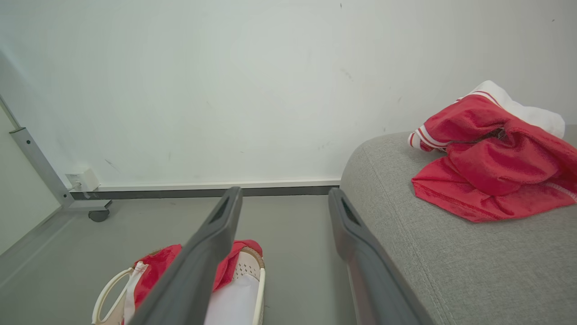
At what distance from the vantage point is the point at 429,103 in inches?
25.29

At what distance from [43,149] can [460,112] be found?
1.328 metres

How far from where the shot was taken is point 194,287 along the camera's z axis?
6.4 centimetres

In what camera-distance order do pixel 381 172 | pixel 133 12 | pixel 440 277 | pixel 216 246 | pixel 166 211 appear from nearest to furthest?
pixel 216 246, pixel 440 277, pixel 381 172, pixel 133 12, pixel 166 211

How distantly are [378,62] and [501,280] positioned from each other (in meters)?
0.588

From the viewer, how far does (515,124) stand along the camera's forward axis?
21.8 cm

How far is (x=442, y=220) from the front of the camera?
0.821ft

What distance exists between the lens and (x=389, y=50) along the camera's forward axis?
0.577 meters

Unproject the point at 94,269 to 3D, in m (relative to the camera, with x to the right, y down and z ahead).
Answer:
(-0.593, 0.276, 0.656)

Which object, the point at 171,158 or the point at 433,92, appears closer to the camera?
the point at 433,92

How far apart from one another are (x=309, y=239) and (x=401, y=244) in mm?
442

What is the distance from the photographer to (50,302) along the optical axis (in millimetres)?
569

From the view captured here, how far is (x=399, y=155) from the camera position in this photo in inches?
15.00

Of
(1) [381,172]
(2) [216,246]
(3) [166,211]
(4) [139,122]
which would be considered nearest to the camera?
(2) [216,246]

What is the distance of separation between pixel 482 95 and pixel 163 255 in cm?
63.9

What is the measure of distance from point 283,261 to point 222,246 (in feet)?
1.912

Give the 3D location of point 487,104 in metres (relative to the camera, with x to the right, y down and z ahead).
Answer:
(0.242, -0.091, 0.251)

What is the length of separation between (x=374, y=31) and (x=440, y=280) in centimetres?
60.2

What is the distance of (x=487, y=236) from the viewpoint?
21.6 centimetres

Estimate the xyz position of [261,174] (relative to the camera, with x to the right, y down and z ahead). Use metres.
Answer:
(-0.096, -0.024, 0.829)

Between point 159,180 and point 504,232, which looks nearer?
point 504,232

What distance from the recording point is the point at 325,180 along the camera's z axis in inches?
32.01
